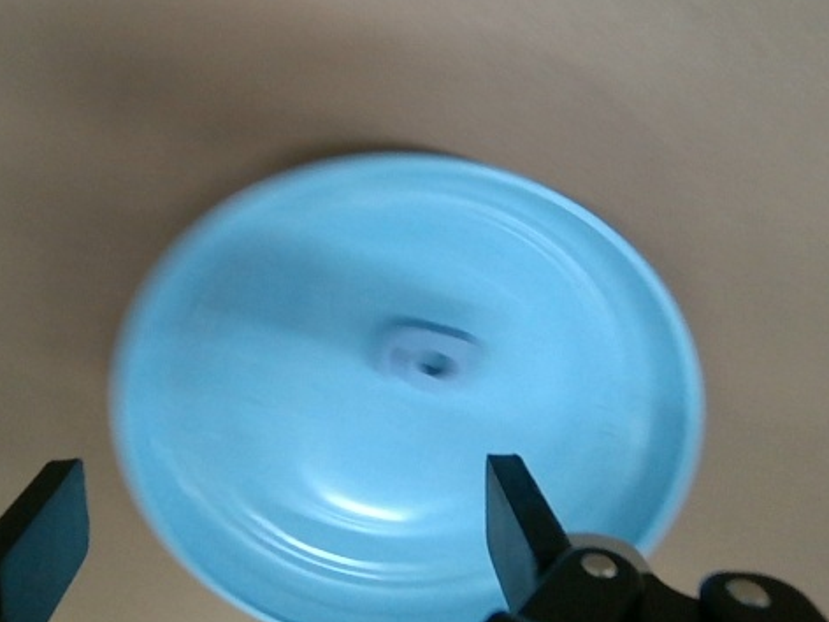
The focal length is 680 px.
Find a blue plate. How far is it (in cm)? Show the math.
Pixel: (374, 324)
Endpoints: (146, 516), (650, 271)
Span in the image = √((650 − 146)² + (516 − 271)²) = 560 px
Actual span ≈ 19.6 cm
Distance = focal length × actual span / span in the image = 680 × 19.6 / 560 = 23.8 cm
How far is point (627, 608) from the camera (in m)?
0.10
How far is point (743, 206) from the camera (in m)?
0.23
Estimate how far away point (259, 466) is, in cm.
26.3
